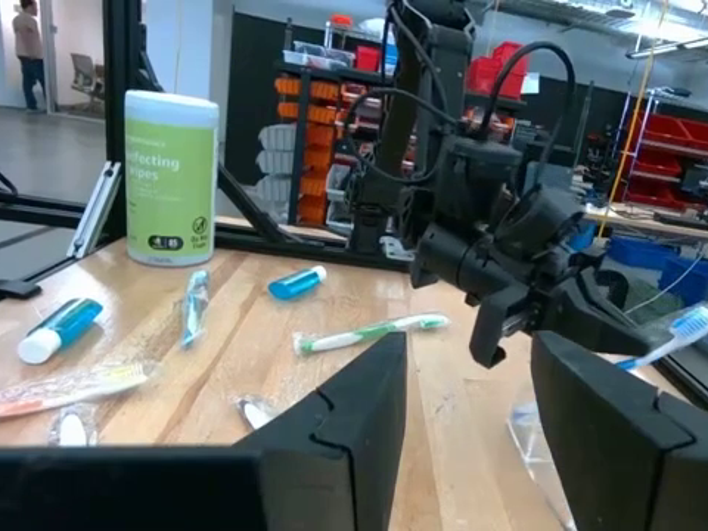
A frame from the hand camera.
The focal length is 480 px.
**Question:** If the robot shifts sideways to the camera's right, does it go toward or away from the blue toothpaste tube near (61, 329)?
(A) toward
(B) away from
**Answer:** (B)

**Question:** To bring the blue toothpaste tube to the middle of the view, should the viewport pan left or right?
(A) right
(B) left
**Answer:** (B)

